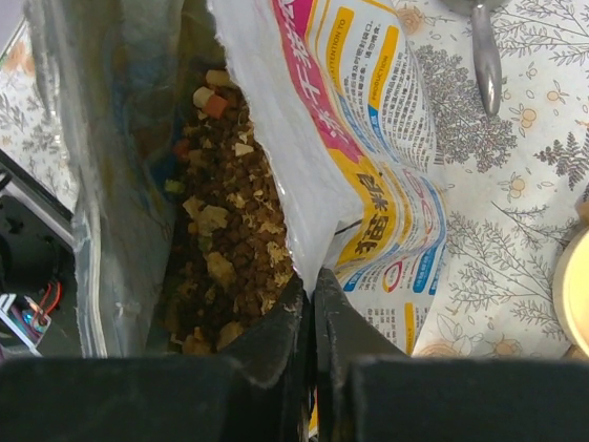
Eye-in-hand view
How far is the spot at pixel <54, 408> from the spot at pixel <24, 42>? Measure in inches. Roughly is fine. approx. 26 inches
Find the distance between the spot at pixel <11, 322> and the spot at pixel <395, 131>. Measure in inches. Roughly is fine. approx. 20 inches
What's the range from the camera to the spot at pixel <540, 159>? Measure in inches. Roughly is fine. approx. 14 inches
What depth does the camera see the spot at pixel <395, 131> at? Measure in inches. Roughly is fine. approx. 9 inches
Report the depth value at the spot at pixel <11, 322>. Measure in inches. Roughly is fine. approx. 21 inches
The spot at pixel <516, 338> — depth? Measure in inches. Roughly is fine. approx. 14 inches
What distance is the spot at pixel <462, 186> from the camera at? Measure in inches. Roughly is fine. approx. 15 inches
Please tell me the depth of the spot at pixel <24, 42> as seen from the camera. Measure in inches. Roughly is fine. approx. 23 inches
